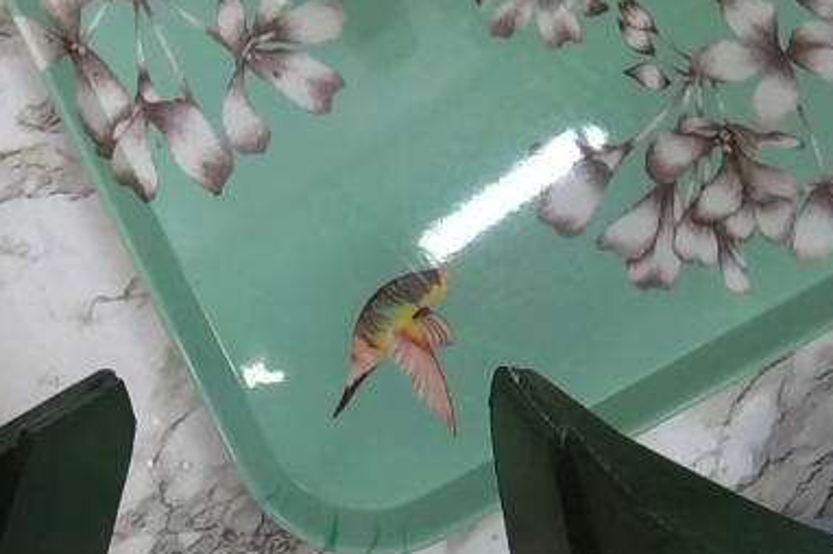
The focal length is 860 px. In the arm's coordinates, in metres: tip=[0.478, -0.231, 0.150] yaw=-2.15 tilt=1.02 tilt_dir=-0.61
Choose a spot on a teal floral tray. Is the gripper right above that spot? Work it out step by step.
Teal floral tray: at (611, 160)
Going straight down, the gripper lands at: (305, 396)
Error right in the picture: about 0.101 m
Error up in the picture: about 0.077 m
Picture right, in the arm's axes = (cos(yaw), sin(yaw)) = (cos(-2.15), sin(-2.15)) = (-0.547, -0.837)
Picture up, in the arm's axes = (-sin(yaw), cos(yaw)) = (0.837, -0.547)
Move = error right * picture right + error up * picture up = 0.101 * (-0.547, -0.837) + 0.077 * (0.837, -0.547) = (0.009, -0.127) m
New position = tip + move = (0.478, -0.231) + (0.009, -0.127) = (0.487, -0.358) m
Distance to move = sqrt(0.009^2 + (-0.127)^2) = 0.127 m
Lined up (within 0.02 m)? 0.127 >= 0.02, so no
